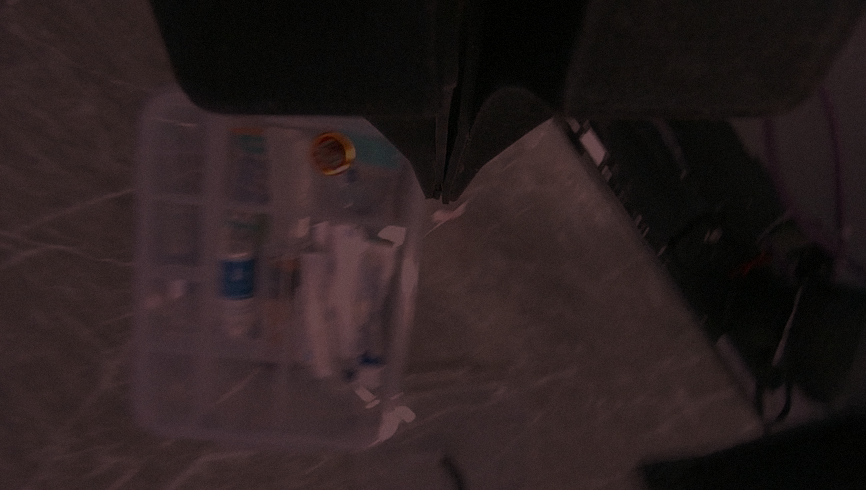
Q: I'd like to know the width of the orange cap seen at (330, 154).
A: 2.7 centimeters
